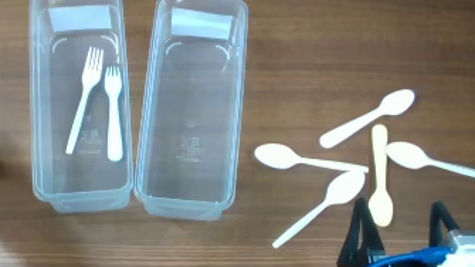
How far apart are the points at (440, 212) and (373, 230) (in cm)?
10.9
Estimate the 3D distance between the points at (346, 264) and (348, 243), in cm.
2.5
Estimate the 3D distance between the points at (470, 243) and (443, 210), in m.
0.048
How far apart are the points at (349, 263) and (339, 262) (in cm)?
2.2
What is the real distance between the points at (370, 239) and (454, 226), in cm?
11.7
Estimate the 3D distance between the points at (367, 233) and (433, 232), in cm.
11.9
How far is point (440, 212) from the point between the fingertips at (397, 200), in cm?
5.1
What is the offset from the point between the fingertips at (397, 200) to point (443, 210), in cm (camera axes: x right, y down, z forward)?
5.1, 1.1, -0.3
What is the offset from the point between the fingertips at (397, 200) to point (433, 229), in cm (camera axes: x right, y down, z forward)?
4.6, 3.3, 1.3
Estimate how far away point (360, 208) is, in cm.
71.9
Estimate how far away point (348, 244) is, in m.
0.723
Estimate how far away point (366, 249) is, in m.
0.673
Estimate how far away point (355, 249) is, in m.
0.726
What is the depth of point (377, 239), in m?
0.683
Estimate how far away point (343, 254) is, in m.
0.720
